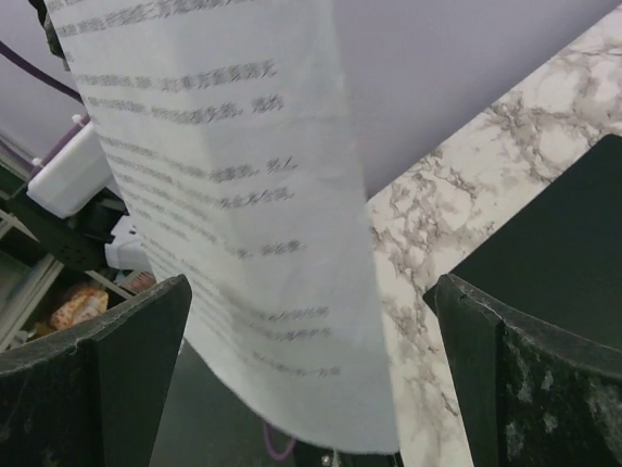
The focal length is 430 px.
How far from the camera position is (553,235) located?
470mm

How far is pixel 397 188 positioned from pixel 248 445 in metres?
0.475

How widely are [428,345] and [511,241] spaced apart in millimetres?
162

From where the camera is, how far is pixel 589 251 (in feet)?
1.399

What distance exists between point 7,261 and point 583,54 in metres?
3.122

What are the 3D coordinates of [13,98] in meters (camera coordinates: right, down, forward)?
(-0.469, -0.213, 0.679)

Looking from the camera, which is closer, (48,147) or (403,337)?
(403,337)

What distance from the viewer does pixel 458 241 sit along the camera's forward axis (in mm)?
568

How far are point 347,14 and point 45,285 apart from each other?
235.7cm

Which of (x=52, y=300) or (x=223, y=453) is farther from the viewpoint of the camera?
(x=52, y=300)

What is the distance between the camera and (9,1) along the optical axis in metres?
0.609

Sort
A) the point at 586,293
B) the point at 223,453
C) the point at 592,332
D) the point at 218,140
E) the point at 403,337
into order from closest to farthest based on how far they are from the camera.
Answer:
the point at 218,140, the point at 592,332, the point at 586,293, the point at 403,337, the point at 223,453

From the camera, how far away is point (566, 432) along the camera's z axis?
0.067 metres

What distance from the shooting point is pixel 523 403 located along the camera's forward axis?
3.21 inches

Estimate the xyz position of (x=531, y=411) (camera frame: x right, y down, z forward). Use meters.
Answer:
(0.042, 0.034, 0.079)

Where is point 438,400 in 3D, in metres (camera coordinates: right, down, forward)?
(0.134, 0.175, 0.443)

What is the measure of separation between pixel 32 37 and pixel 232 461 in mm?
680

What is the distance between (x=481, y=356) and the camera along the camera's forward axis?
0.104 metres

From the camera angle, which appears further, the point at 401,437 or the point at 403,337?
the point at 403,337

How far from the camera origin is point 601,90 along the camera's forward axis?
21.98 inches

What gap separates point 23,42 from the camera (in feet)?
2.095

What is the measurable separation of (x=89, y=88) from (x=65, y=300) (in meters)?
2.683

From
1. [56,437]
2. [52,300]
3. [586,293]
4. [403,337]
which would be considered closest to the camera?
[56,437]
